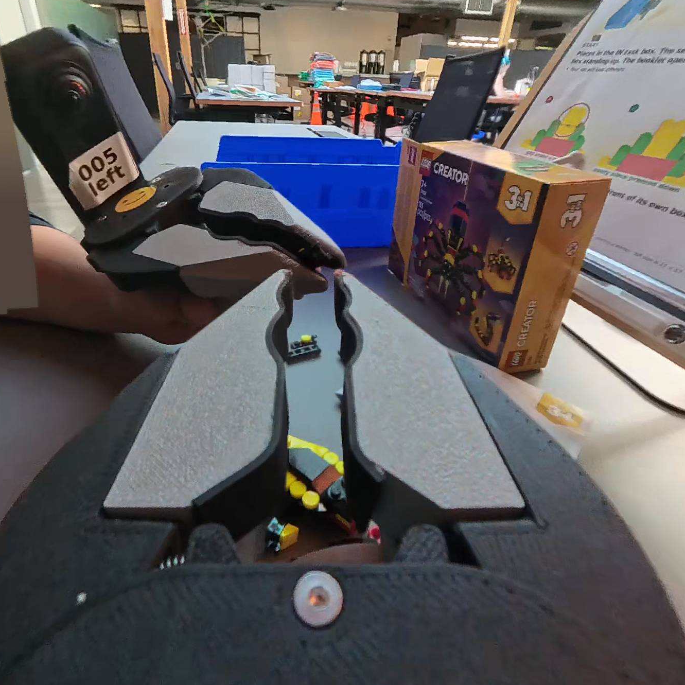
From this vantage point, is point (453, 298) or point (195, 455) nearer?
point (195, 455)

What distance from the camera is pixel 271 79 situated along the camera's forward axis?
11.343 feet

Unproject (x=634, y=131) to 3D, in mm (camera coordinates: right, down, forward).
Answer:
(213, -158, 309)

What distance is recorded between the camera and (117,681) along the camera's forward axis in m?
0.044

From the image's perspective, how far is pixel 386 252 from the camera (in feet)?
1.672

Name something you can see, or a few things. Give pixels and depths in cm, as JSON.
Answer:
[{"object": "yellow stud", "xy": [306, 339], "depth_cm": 32.6}, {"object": "blue bin", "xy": [302, 189], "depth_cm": 45.7}]

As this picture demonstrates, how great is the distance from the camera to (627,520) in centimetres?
22.5

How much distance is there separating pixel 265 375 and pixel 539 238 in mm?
229

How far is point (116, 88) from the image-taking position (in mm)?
1014

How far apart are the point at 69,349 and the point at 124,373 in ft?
0.189

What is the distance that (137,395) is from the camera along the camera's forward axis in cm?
8.2

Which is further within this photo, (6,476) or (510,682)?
(6,476)

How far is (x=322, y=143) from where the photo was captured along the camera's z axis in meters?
0.616

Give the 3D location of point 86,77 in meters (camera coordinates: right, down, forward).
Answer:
(-0.124, -0.129, 0.183)

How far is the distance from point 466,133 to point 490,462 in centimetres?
157.3

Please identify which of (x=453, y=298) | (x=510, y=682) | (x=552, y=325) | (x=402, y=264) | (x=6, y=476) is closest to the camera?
(x=510, y=682)

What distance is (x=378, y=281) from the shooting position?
440 millimetres

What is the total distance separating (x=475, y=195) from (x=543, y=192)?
64 mm
